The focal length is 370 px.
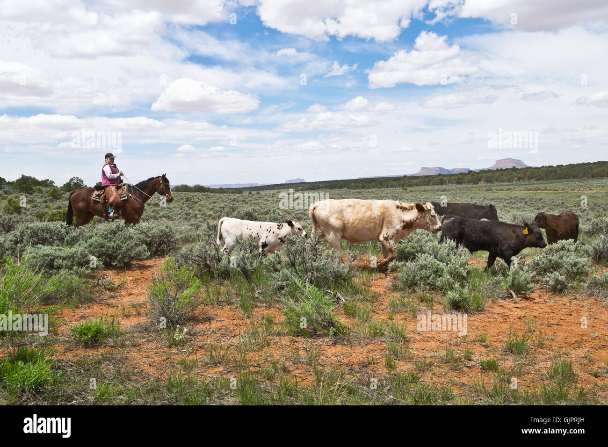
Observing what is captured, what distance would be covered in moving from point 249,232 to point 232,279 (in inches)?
77.0

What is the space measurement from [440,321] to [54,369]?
5073 mm

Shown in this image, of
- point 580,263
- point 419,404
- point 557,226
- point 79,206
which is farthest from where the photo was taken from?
point 79,206

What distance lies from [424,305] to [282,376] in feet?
11.4

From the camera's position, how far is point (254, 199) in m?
42.9

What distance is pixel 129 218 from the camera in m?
13.2

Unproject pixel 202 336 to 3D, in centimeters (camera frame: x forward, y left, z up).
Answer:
(512, 139, -155)

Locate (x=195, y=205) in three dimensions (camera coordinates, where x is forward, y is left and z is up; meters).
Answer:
(32.72, 9.52, 1.62)

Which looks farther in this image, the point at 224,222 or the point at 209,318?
the point at 224,222

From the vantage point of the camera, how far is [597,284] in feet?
23.9

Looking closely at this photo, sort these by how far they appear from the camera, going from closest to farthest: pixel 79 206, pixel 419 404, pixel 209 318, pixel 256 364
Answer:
pixel 419 404 → pixel 256 364 → pixel 209 318 → pixel 79 206

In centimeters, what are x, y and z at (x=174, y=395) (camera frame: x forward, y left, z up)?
(348, 121, -160)

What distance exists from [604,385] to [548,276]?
4.39 metres

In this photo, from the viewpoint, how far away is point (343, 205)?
9109 millimetres

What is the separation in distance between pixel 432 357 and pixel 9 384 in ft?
14.5

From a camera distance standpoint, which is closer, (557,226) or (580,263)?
(580,263)

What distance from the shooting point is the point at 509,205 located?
1281 inches

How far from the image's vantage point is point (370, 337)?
512 centimetres

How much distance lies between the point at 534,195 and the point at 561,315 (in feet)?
147

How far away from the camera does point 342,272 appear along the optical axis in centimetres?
735
